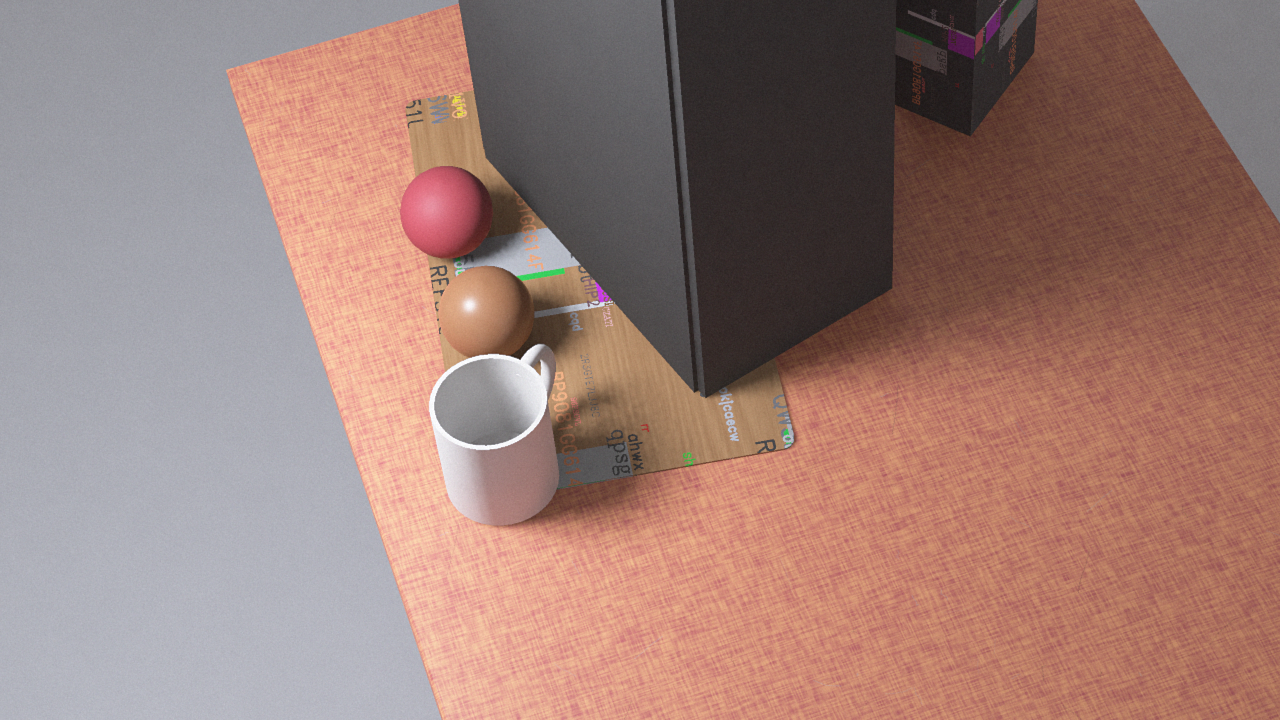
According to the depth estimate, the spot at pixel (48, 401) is 8.9 feet from the camera.
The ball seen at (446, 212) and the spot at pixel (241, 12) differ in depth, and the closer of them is the ball seen at (446, 212).
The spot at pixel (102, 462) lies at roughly 8.8 feet from the camera.
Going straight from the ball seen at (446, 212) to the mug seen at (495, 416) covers 0.5 feet.
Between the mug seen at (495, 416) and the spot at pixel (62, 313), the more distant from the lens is the spot at pixel (62, 313).
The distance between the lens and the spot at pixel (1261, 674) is 5.5 feet.
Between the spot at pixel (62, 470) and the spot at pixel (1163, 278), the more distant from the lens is the spot at pixel (62, 470).
